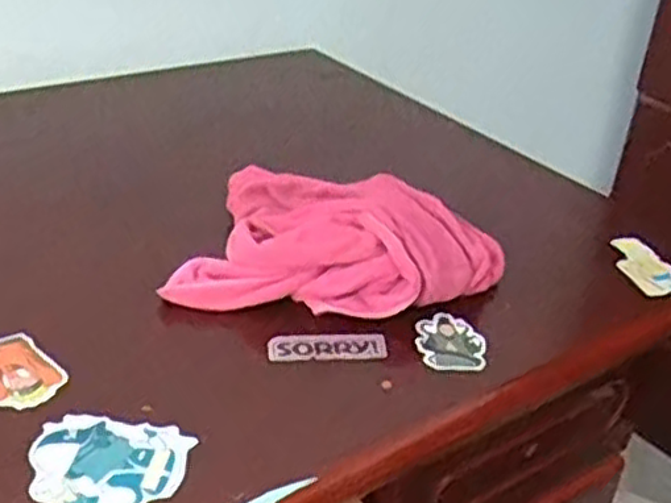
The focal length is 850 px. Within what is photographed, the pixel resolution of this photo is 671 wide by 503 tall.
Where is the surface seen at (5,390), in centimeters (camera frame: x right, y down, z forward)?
(-18.5, 7.8, 47.4)

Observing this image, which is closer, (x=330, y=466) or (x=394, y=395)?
(x=330, y=466)

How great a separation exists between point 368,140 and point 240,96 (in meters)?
0.18

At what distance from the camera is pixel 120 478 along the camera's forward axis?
42.3cm

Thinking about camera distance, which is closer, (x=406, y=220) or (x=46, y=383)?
(x=46, y=383)

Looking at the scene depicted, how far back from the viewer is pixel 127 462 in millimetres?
431

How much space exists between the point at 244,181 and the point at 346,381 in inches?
8.50

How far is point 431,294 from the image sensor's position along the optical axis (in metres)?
0.56

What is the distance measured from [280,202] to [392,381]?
19.5 cm

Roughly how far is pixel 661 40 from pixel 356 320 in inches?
46.11

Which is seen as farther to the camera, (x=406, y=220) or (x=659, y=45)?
(x=659, y=45)

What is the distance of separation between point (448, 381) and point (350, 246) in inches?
4.41

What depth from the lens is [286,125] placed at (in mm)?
990

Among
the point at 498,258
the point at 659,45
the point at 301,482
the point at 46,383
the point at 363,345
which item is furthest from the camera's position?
the point at 659,45

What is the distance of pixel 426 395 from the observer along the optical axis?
496 mm

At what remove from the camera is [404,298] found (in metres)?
0.54

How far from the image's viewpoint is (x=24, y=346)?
508 mm

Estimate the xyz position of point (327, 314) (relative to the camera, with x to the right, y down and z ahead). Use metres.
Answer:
(-0.005, 0.041, 0.552)

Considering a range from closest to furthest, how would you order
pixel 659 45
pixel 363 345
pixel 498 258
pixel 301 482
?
pixel 301 482 < pixel 363 345 < pixel 498 258 < pixel 659 45

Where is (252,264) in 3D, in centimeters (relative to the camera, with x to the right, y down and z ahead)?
(-5.5, 0.8, 56.3)

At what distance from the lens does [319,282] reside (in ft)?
1.82

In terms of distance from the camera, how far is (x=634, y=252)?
65.5cm

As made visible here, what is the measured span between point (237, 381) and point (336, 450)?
8.0 centimetres
